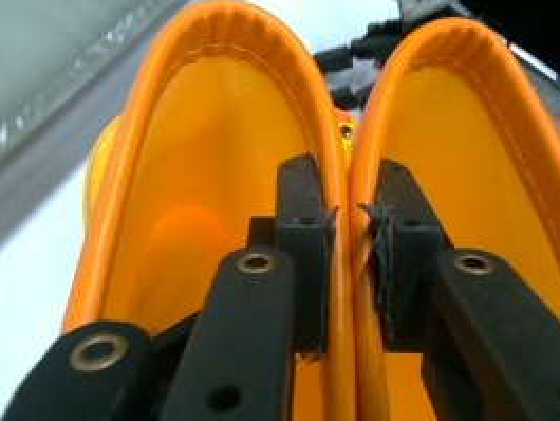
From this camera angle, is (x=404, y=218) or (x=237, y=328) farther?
(x=404, y=218)

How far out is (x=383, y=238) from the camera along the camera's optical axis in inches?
3.45

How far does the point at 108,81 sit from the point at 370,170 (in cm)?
34.5

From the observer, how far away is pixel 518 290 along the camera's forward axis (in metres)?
0.07

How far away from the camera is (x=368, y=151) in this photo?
10.5 centimetres

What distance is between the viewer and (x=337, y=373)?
8.4 cm

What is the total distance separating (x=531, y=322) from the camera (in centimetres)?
6.0

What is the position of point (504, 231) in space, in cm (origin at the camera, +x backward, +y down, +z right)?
(-17.3, 0.8, 8.8)

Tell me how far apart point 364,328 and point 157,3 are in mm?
417

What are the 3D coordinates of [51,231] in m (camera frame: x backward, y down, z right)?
(-0.340, 0.015, -0.164)

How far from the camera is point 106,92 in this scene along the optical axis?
386 mm

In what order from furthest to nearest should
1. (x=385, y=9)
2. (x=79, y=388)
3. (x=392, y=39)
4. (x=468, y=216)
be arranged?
(x=385, y=9), (x=392, y=39), (x=468, y=216), (x=79, y=388)

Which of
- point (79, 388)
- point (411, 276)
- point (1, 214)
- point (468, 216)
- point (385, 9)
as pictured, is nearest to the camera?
point (79, 388)

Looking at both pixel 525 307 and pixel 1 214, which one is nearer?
pixel 525 307

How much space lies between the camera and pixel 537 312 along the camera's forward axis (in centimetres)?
6.3

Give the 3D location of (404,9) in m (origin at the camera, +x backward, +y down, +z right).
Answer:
(-0.327, -0.148, 0.092)

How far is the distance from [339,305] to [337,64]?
0.37 meters

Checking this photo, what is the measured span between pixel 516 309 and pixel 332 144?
6.1 cm

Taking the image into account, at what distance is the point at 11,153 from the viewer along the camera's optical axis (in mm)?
349

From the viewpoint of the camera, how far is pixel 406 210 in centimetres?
8.8

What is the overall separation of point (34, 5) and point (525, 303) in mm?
447

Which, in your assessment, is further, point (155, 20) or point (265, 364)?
point (155, 20)
